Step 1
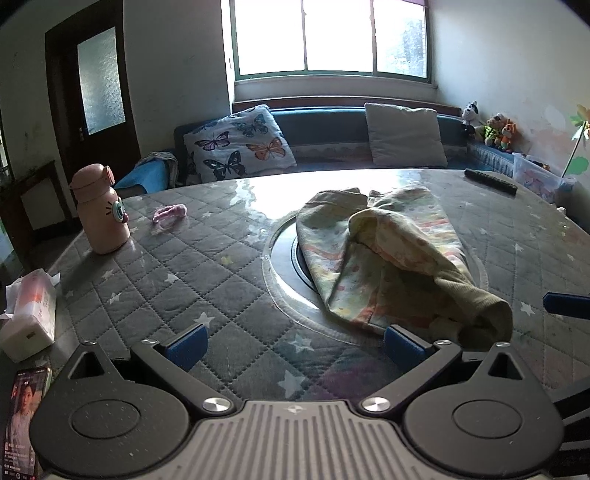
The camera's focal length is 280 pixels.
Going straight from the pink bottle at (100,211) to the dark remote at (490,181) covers 0.88 metres.
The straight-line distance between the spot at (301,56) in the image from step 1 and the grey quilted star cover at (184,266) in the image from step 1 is 2.64 metres.
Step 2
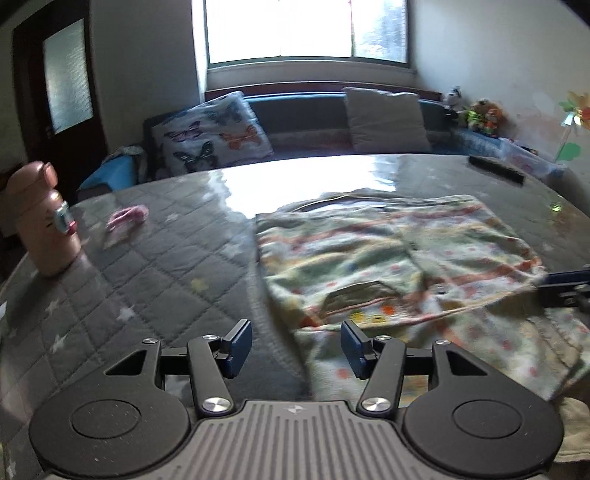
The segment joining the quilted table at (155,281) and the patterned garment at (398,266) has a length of 0.24 metres.
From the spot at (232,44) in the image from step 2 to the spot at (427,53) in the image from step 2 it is 1.86 metres.
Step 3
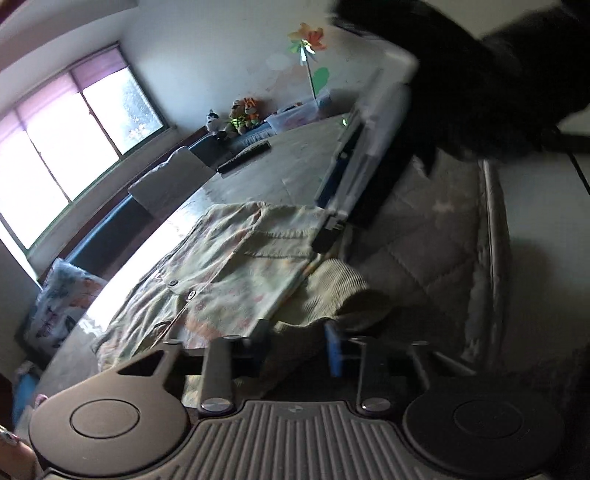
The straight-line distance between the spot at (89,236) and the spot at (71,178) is 1.04 metres.
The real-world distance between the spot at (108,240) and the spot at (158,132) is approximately 1.60 metres.
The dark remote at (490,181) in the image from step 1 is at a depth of 0.58 metres.
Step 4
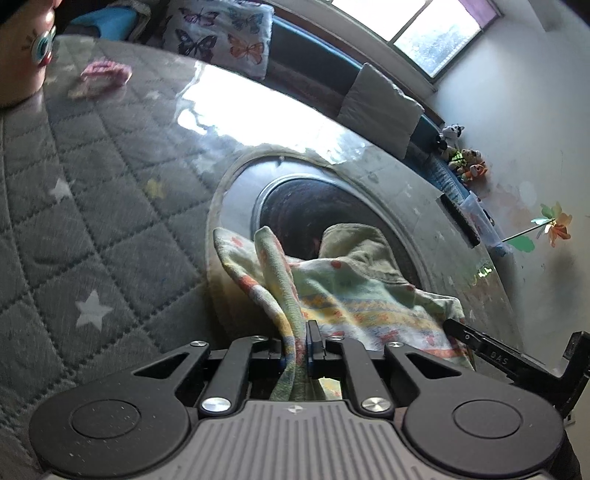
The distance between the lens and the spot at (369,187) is 0.39 metres.
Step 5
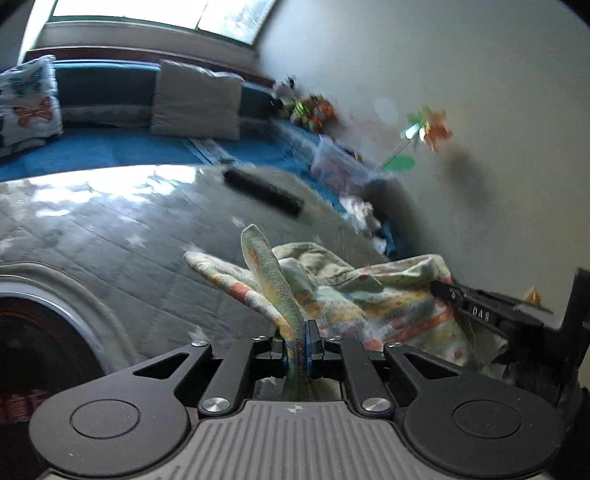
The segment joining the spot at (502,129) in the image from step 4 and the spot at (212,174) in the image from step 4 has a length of 2.34 metres.
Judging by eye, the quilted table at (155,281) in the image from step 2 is 0.25 metres from the camera.
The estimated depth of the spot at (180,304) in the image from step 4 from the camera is 0.15 metres.
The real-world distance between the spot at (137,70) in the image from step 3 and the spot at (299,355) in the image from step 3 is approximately 3.36 metres.
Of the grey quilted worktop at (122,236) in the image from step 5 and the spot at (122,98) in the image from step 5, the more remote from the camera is the spot at (122,98) in the image from step 5.
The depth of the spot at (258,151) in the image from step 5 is 1.62 metres.
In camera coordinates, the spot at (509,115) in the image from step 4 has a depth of 1.46 metres.
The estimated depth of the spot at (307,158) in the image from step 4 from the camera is 0.34 metres.
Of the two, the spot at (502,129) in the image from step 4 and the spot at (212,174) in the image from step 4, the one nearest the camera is the spot at (212,174) in the image from step 4.
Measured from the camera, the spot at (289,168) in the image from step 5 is 1.55 metres away.
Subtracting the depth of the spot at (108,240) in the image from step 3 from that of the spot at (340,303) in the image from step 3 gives -1.37 metres.
